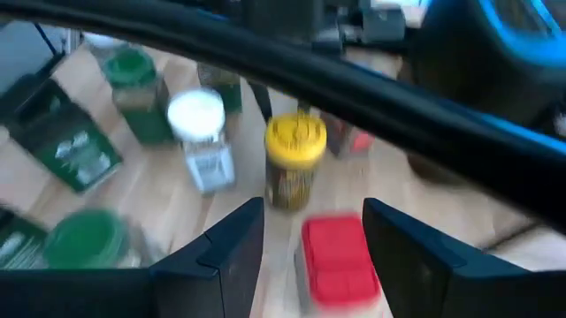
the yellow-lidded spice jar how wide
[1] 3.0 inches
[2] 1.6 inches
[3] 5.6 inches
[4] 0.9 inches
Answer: [2]
